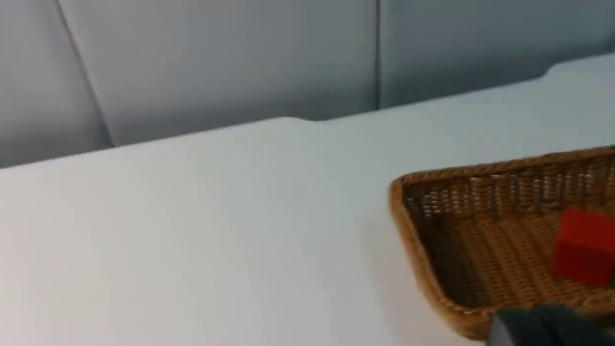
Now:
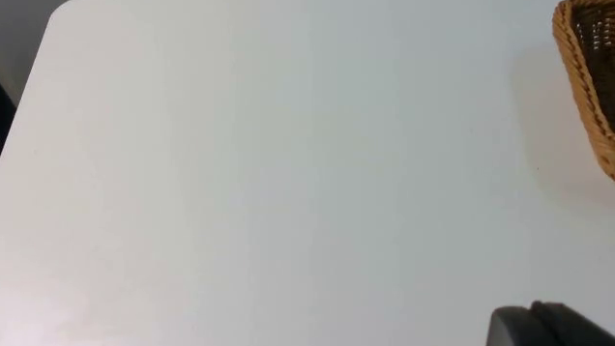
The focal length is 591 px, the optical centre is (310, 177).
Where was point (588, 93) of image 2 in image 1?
[422, 263]
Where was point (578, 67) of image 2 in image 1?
[412, 240]
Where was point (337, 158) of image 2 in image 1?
[209, 337]
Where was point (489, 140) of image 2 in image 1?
[347, 307]
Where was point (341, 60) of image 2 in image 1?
[210, 235]
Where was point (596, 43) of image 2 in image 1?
[427, 212]
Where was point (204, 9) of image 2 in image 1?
[74, 189]
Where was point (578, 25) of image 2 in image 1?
[410, 199]
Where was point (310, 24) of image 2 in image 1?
[180, 200]
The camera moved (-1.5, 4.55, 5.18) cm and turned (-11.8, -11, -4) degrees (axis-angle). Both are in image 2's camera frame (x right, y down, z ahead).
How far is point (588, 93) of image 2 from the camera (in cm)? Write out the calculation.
Same point in image 1: (422, 263)
Lens distortion: small
Corrected for the turn = (422, 263) rotated by (11.8, 11, 4) degrees = (542, 154)
Disparity in y = 154 - 93 = 61 px
Pixels from centre = 154 - 177 = -23 px
Depth = (focal length × move down - pixels from centre × move ahead) / disparity = (591 × 4.55 - (-23) × 5.18) / 61 = (2689.05 - (-119.14)) / 61 = 2808.19 / 61 = 46.0 cm
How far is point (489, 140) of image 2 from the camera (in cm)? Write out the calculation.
Same point in image 1: (347, 307)
Lens distortion: small
Corrected for the turn = (347, 307) rotated by (11.8, 11, 4) degrees = (457, 191)
Disparity in y = 191 - 140 = 51 px
Pixels from centre = 191 - 177 = 14 px
Depth = (focal length × move down - pixels from centre × move ahead) / disparity = (591 × 4.55 - 14 × 5.18) / 51 = (2689.05 - 72.52) / 51 = 2616.53 / 51 = 51.3 cm
